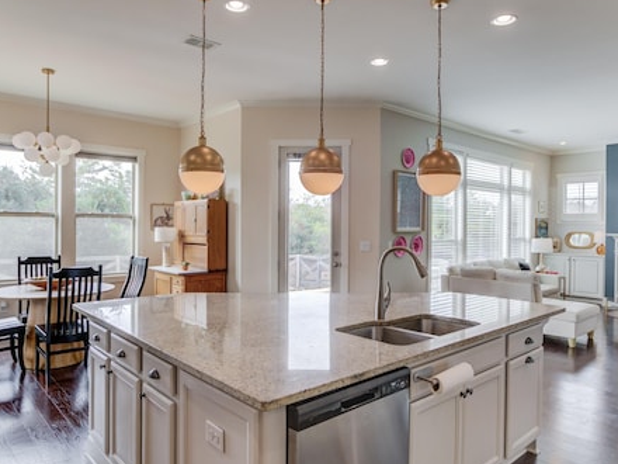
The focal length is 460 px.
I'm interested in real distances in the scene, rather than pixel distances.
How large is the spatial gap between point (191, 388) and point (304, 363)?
1.48 ft

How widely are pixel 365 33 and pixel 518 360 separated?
2.54 meters

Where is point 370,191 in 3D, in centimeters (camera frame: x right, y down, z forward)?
(73, -48, 550)

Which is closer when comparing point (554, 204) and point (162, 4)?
point (162, 4)

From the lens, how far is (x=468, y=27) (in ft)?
11.1

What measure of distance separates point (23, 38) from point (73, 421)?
2.99 meters

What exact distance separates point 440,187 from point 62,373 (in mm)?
3756

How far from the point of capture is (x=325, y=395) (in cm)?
158

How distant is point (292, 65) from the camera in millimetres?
4223

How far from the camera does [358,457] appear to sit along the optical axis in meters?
1.69

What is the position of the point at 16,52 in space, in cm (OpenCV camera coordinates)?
(-257, -157, 396)

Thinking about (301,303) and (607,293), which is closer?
(301,303)

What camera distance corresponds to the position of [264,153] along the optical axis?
18.0ft

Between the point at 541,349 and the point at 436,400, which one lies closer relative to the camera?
the point at 436,400

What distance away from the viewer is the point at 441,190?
9.56ft

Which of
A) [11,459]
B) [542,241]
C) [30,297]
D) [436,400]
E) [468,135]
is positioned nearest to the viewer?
[436,400]

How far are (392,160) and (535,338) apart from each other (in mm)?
3215

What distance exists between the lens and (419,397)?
6.51 feet

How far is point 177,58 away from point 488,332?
3.41 meters

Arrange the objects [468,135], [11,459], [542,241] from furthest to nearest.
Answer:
[542,241] > [468,135] > [11,459]

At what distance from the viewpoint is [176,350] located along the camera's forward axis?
189 centimetres

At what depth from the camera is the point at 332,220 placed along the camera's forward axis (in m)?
5.55

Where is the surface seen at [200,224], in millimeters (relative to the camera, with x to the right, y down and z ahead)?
(-1354, -99, 5694)
